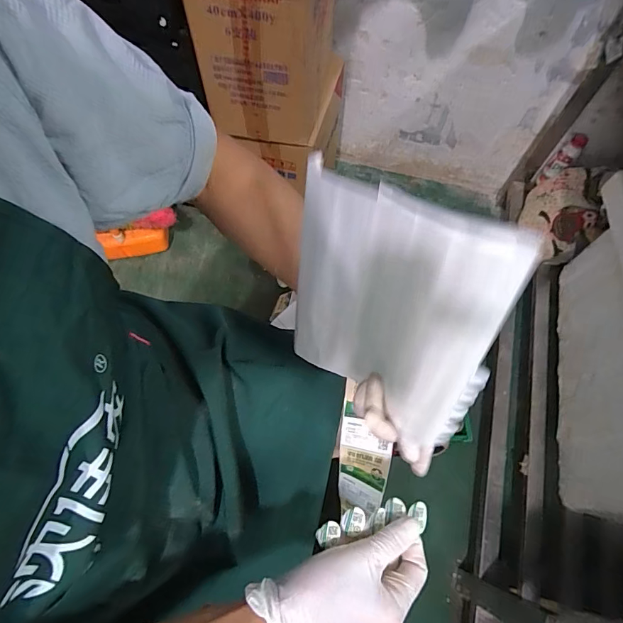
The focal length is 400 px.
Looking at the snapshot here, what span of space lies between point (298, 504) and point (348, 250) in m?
0.32

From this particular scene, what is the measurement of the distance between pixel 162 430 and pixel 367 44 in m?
1.20

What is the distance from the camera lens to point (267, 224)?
0.35 m

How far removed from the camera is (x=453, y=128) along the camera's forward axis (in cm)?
133.9

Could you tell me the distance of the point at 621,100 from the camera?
1.11 m

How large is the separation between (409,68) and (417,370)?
1188 millimetres

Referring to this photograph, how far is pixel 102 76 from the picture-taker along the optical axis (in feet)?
0.76

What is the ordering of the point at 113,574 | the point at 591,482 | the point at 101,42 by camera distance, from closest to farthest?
the point at 101,42
the point at 113,574
the point at 591,482

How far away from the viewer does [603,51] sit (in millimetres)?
1011

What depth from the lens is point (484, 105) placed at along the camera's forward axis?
4.100 feet

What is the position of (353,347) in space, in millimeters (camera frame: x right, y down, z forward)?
(38, 32, 358)

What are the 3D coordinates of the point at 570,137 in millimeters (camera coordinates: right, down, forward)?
(820, -552, 1273)

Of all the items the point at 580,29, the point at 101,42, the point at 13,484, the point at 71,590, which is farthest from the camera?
the point at 580,29

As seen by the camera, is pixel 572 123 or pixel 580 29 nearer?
pixel 580 29

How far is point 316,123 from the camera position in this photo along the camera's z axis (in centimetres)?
98.3

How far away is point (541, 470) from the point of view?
110.5 centimetres

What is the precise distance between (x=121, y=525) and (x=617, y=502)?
898 millimetres

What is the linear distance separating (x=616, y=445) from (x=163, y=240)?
132.2cm

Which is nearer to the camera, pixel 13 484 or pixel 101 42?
pixel 13 484

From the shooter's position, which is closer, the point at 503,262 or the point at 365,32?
the point at 503,262

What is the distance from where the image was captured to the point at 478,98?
1.23 m

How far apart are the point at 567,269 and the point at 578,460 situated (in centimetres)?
56.5

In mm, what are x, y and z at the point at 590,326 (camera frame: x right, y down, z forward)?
(711, 39, 1025)
